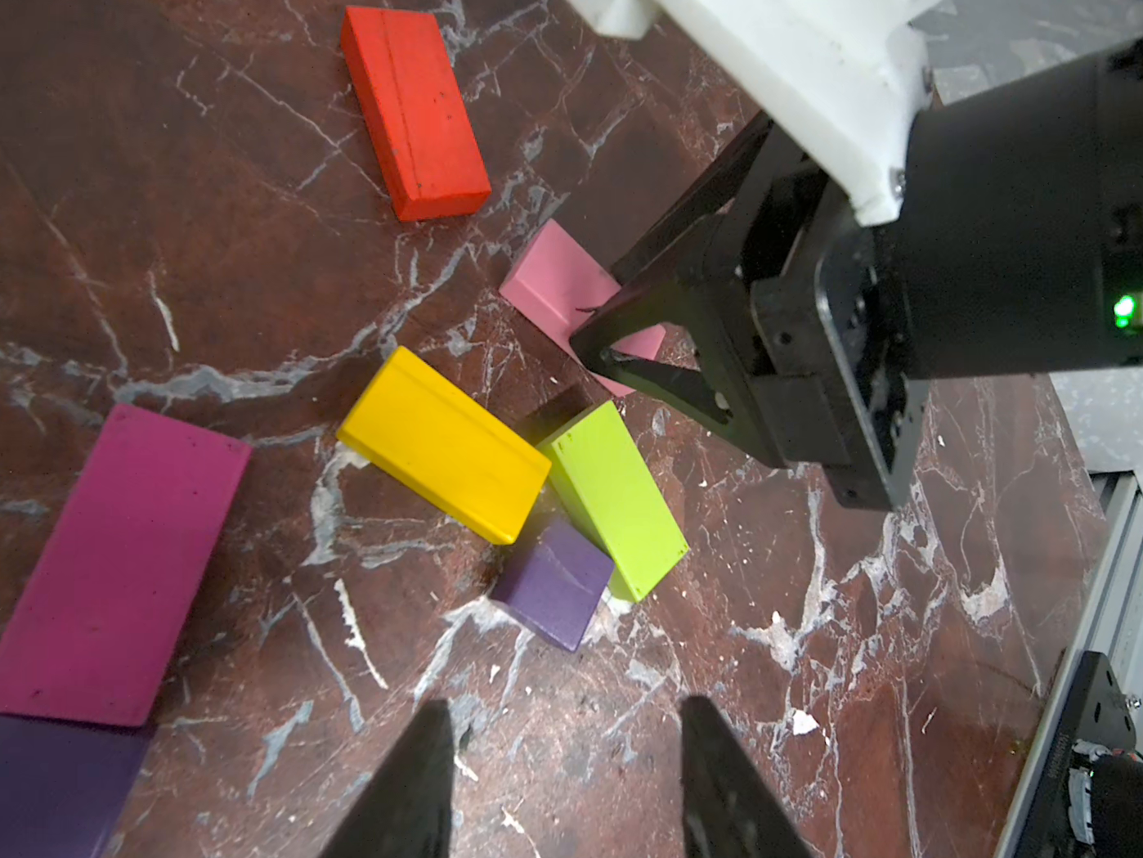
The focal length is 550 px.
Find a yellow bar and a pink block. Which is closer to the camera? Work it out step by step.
Yellow bar: at (416, 425), depth: about 15.8 cm
Pink block: at (83, 650), depth: about 11.3 cm
Depths: 11.3 < 15.8
Closer to the camera: pink block
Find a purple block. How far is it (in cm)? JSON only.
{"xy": [12, 834], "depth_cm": 10.4}
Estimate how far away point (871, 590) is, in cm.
27.9
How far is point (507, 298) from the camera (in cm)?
19.5
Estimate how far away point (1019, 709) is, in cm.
33.5
